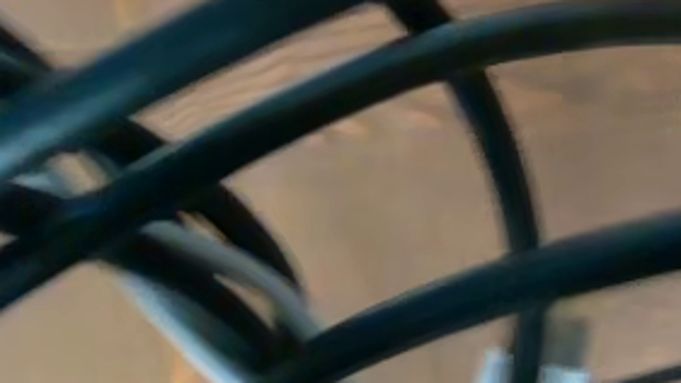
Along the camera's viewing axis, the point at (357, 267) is 0.477 m out.
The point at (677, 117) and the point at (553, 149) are 0.063 m apart.
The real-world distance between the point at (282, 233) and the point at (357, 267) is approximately 0.117 m.
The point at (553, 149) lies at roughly 0.305 m from the camera.
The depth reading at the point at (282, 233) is 0.582 m.
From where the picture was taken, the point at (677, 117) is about 0.248 m away.
